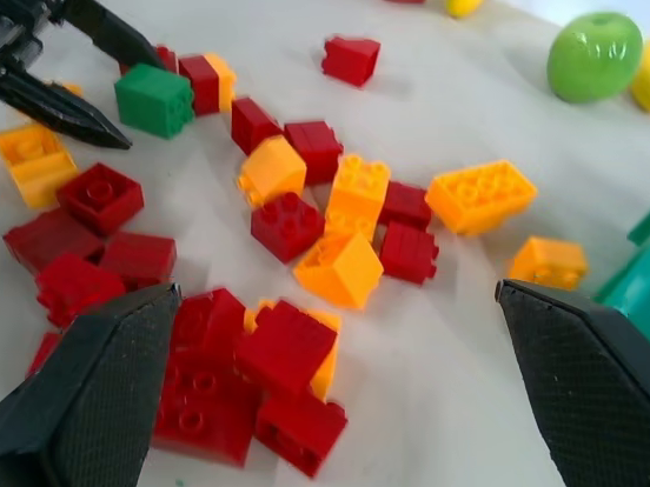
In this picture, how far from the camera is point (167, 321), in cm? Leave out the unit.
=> 9.4
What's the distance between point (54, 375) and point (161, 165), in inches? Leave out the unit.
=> 9.9
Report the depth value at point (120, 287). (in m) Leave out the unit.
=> 0.202
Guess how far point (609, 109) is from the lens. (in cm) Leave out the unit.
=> 43.9
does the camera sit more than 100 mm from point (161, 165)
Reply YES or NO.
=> YES
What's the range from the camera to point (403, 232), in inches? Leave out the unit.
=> 10.4
